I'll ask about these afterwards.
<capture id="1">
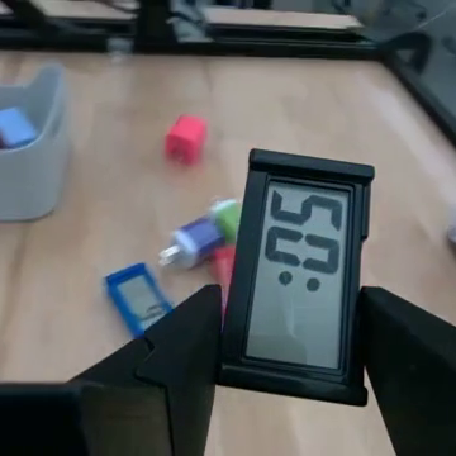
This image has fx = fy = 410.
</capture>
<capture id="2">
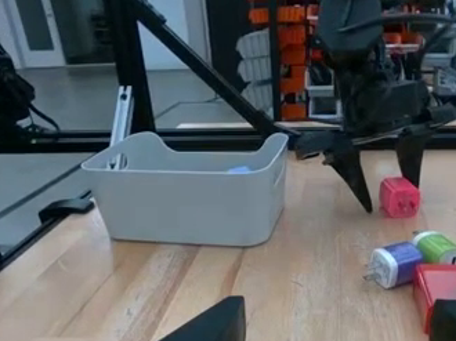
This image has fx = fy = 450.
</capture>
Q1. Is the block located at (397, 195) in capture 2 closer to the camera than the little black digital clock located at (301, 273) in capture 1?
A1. Nope

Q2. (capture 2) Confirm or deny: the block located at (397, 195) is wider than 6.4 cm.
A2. Nope

